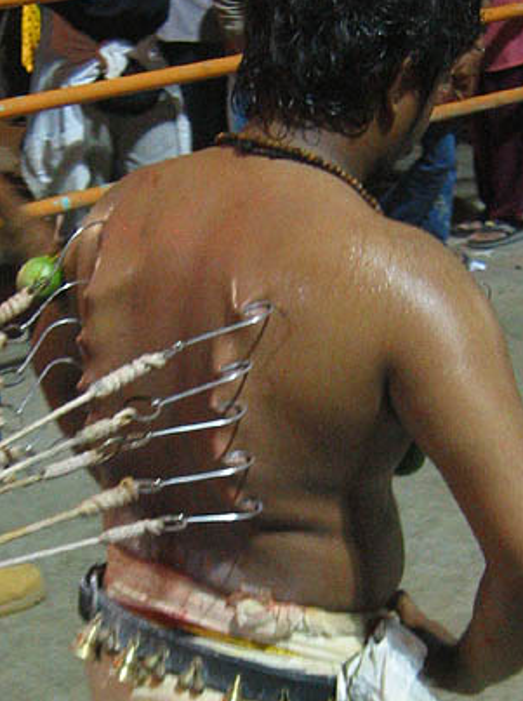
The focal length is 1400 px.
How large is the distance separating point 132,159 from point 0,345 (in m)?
3.35

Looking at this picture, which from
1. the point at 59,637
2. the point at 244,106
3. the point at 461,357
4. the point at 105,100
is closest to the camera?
the point at 461,357

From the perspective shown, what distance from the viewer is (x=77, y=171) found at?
4985mm

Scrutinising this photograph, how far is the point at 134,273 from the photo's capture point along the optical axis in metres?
1.67

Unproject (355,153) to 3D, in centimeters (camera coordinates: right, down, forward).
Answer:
(11, -23, 165)

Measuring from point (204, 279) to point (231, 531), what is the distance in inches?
11.8

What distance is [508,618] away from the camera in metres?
1.58

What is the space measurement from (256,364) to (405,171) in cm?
412

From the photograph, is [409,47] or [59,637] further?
[59,637]

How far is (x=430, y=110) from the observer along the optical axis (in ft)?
5.50

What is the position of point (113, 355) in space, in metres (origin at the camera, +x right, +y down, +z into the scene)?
(-0.18, 0.01, 1.71)

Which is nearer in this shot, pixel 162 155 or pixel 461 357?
pixel 461 357

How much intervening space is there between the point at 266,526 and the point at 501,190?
512cm

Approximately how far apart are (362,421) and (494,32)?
5.15m

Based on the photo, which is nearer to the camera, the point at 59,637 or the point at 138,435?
the point at 138,435

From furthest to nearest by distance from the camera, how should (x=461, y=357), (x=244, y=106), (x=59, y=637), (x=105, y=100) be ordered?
(x=105, y=100) → (x=59, y=637) → (x=244, y=106) → (x=461, y=357)

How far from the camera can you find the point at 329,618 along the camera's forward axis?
1.67 meters

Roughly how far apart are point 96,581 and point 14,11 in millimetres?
5391

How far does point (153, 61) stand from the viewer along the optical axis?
17.1 ft

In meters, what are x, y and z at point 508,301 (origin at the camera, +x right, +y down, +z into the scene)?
(0.98, -0.19, 5.66)

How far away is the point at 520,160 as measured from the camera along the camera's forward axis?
21.5 feet

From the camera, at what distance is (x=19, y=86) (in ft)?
22.1

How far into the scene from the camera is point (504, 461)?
57.8 inches
